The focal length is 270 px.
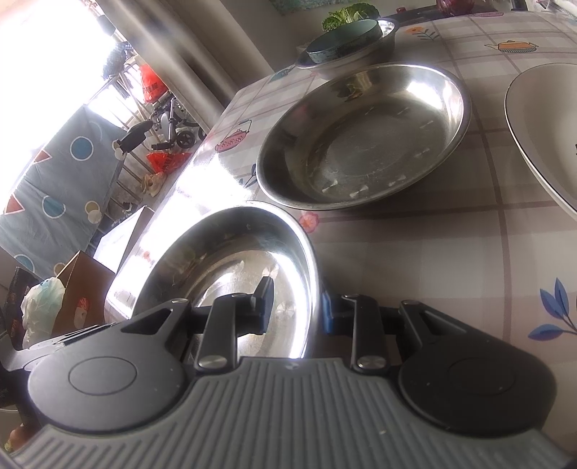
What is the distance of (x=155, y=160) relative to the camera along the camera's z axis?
77.65 inches

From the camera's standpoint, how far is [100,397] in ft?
0.12

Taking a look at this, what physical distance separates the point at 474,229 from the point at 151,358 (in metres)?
0.17

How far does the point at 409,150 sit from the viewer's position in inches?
7.90

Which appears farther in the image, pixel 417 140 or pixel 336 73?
pixel 336 73

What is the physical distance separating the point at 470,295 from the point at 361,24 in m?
0.39

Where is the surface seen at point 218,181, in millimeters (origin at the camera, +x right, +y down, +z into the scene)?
(-98, -50, 349)

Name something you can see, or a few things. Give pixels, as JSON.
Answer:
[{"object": "white plate", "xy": [541, 119]}]

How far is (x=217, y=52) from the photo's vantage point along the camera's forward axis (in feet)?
4.89

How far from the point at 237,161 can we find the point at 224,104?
1.47 metres

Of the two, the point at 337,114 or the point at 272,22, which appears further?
the point at 272,22

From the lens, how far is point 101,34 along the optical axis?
1549 mm

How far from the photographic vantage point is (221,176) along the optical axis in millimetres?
356

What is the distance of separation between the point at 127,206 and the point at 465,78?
2379 millimetres

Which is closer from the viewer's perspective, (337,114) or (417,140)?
(417,140)

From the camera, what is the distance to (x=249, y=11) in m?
1.41

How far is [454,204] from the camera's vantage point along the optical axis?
0.15 metres

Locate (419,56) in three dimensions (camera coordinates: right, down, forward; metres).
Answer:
(0.172, -0.219, 0.285)
